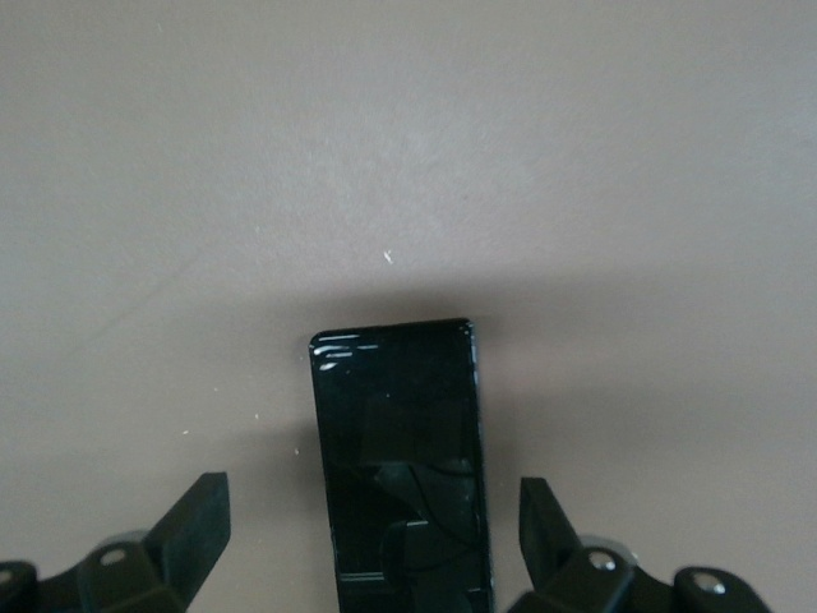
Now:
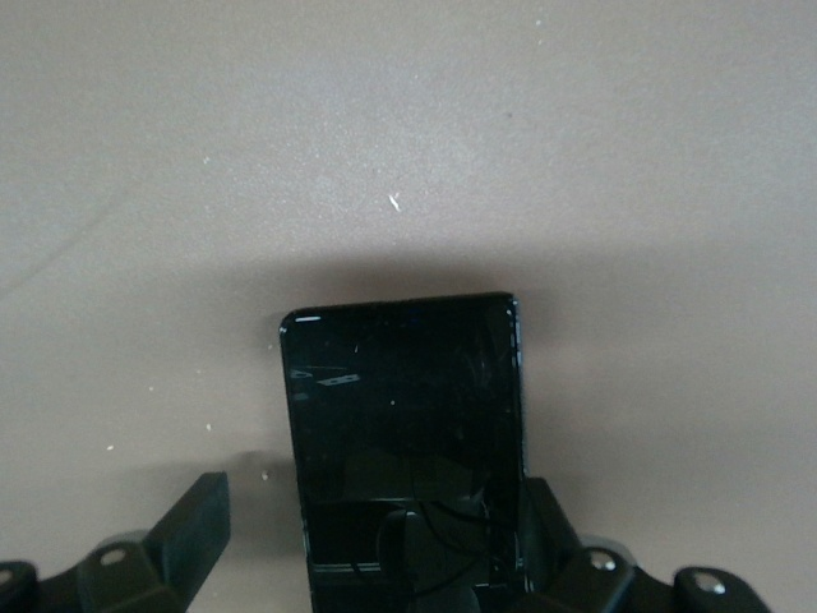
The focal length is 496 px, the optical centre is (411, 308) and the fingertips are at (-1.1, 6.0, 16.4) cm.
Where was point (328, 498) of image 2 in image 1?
[347, 463]
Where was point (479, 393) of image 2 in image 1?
[447, 392]
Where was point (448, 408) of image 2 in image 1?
[426, 400]
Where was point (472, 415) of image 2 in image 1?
[443, 407]
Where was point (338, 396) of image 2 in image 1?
[350, 391]
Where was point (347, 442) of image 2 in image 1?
[357, 423]
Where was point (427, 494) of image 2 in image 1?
[425, 457]
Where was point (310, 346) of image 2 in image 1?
[330, 357]
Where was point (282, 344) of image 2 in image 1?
[311, 356]
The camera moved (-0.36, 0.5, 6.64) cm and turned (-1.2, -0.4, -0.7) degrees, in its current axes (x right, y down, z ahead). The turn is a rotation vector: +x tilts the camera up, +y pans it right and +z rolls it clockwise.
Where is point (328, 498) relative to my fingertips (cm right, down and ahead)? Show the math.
Match in image 1: (347, 463)
Lens distortion: small
With the camera's turn undone = (347, 463) rotated by (1.2, 0.4, 0.7) degrees = (349, 451)
Shift in y = 451 - 498 = -47 px
Pixels from centre = 451 - 308 = 143 px
Depth = (focal length * move down - pixels from centre * move ahead) / shift = (496 * 0.5 - 143 * 6.64) / (-47) = (248 - 949.52) / (-47) = -701.52 / (-47) = 14.9 cm
Right of the camera = (x - centre x) * depth / focal length = (328 - 411) * 14.9 / 496 = -2.5 cm
Down from the camera = (y - centre y) * depth / focal length = (498 - 308) * 14.9 / 496 = 5.7 cm
From the fingertips = (right, down, depth) - fingertips = (-2.5, 5.7, 14.9) - (-1.1, 6.0, 16.4) = (-1.4, -0.3, -1.5) cm
Between the fingers? yes
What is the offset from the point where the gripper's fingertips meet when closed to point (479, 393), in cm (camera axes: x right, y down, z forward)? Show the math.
Match in image 1: (447, 392)
Lens distortion: small
With the camera's turn undone = (447, 392) rotated by (1.2, 0.4, 0.7) degrees = (449, 382)
Shift in x = 449 - 479 = -30 px
Pixels from centre = 449 - 411 = 38 px
Depth = (focal length * move right - pixels from centre * move ahead) / shift = (496 * (-0.36) - 38 * 6.64) / (-30) = (-178.56 - 252.32) / (-30) = -430.88 / (-30) = 14.4 cm
Right of the camera = (x - centre x) * depth / focal length = (479 - 411) * 14.4 / 496 = 2.0 cm
Down from the camera = (y - centre y) * depth / focal length = (393 - 308) * 14.4 / 496 = 2.5 cm
From the fingertips = (right, down, depth) - fingertips = (2.0, 2.5, 14.4) - (-1.1, 6.0, 16.4) = (3.1, -3.5, -2.0) cm
Between the fingers? no
